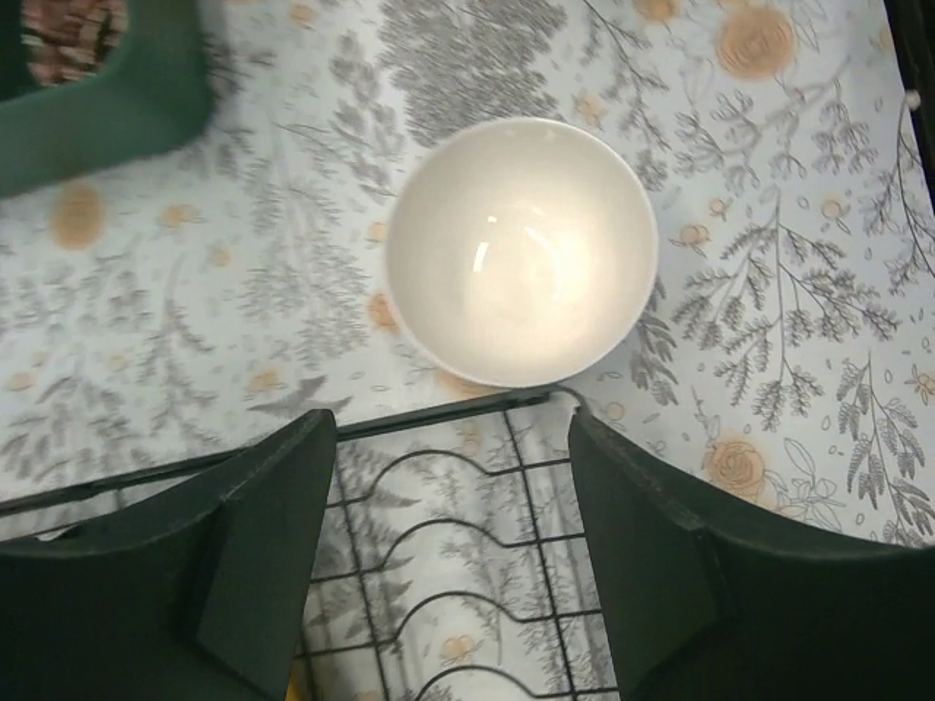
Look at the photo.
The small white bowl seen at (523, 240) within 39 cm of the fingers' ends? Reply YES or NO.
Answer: YES
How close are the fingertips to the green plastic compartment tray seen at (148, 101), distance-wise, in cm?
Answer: about 25.9 cm
